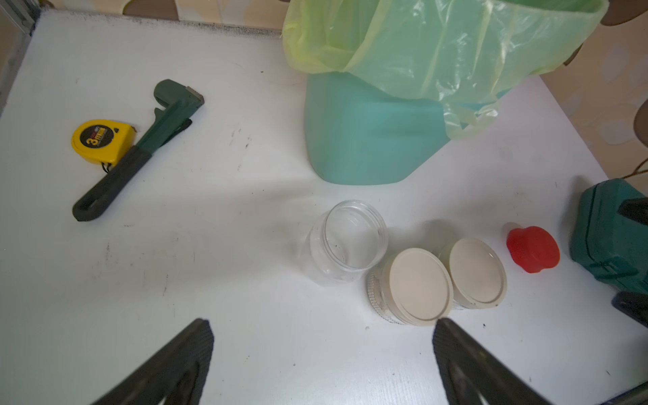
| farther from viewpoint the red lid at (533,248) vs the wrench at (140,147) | the red lid |
